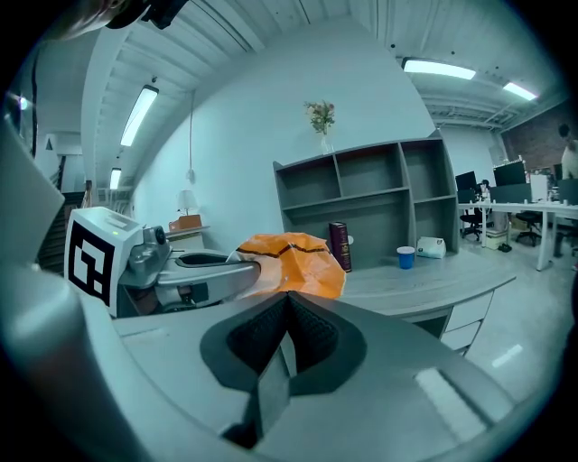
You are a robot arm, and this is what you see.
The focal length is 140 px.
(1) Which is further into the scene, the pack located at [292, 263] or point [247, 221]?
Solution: point [247, 221]
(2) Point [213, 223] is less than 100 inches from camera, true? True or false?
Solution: true
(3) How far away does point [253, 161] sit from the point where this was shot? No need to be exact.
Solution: about 34 inches
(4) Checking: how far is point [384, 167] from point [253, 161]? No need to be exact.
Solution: about 32 inches
